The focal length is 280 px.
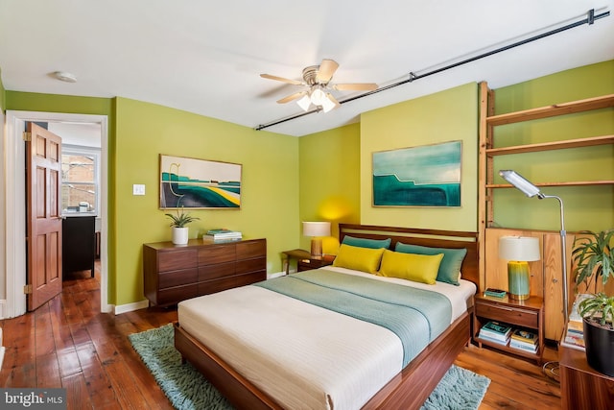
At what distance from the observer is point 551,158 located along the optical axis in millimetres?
2648

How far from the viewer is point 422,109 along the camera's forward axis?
321cm

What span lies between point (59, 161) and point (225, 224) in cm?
245

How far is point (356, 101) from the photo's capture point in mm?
3357

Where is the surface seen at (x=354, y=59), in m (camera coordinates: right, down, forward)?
(0.40, -1.24, 2.41)

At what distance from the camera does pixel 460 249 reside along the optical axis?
287cm

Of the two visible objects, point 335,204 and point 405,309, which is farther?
point 335,204

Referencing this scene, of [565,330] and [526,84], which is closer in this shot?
[565,330]

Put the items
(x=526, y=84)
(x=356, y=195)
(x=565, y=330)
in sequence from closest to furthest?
1. (x=565, y=330)
2. (x=526, y=84)
3. (x=356, y=195)

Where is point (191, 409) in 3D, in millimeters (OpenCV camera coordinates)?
(-725, 1281, 1774)

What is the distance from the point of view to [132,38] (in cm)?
214

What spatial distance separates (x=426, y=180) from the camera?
3.20 m

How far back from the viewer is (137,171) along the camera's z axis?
3463 mm

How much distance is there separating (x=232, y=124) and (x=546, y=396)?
4476 millimetres

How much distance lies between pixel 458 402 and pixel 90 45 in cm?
373

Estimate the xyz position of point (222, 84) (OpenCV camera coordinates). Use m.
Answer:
(-0.88, -1.26, 2.94)

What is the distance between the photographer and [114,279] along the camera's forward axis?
336 cm

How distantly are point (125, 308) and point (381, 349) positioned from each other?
3.20 metres

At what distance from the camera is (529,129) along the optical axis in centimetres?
278

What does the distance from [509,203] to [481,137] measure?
72 cm

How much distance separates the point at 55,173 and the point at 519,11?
5.30 meters

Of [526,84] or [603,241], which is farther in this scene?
[526,84]

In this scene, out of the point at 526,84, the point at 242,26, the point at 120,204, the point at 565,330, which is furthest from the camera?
the point at 120,204
